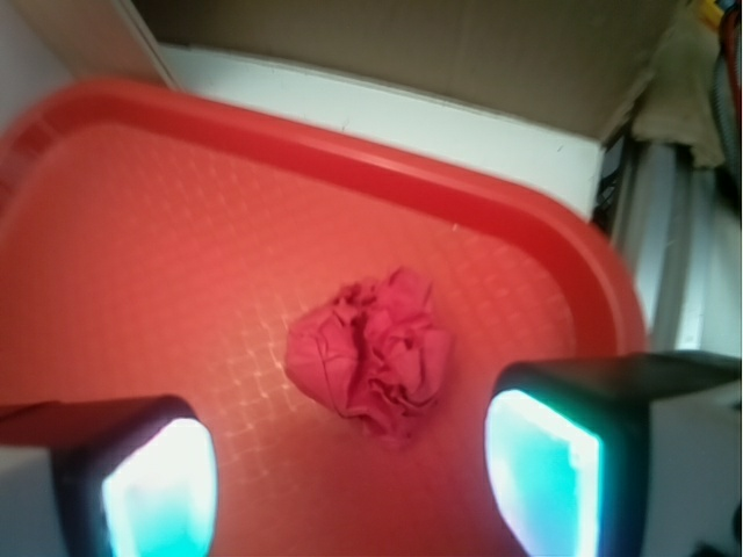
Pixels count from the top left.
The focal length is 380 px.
<question>Ignore everything else; how wide is the red paper in inches? Return JSON.</question>
<answer>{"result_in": 1.7}</answer>
<question>please estimate depth for the red paper
[inches] Return JSON.</question>
<answer>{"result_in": 4.2}</answer>
